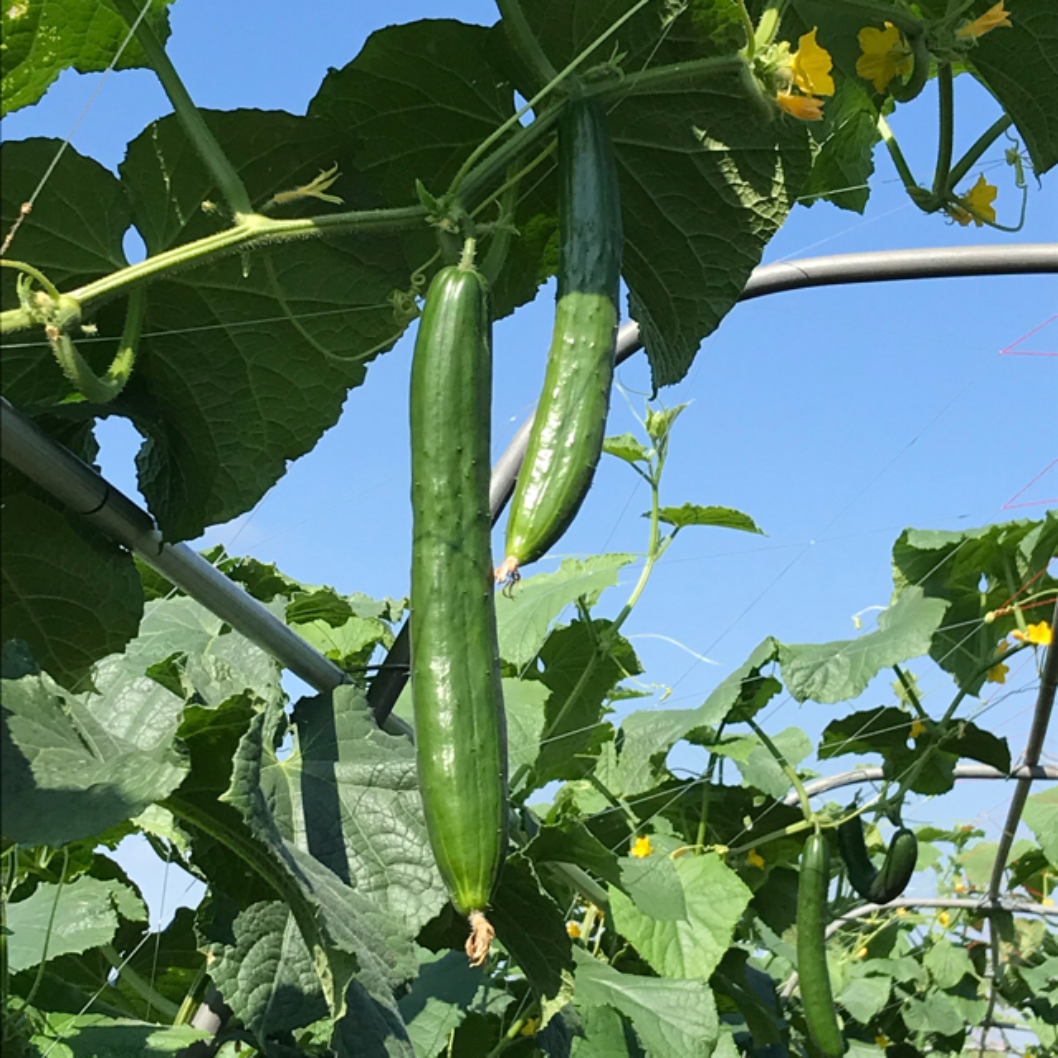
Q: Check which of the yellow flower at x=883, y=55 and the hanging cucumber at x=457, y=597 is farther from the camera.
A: It's the yellow flower.
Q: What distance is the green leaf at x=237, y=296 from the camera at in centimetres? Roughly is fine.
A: That's 72 centimetres.
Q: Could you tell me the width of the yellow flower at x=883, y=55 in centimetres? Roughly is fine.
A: I'd estimate 3 centimetres.
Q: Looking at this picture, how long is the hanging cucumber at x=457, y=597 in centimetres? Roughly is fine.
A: 23 centimetres or so.
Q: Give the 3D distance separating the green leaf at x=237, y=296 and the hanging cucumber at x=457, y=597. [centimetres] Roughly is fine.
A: I get 20 centimetres.
